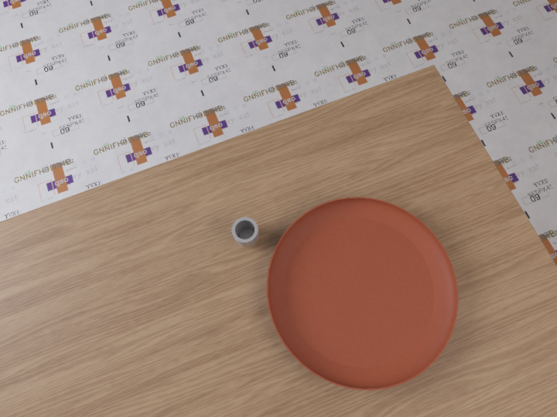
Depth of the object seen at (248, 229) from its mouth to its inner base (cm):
4
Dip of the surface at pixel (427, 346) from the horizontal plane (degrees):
26
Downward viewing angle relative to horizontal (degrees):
73
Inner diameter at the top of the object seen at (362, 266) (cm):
22
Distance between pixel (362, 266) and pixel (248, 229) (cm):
15
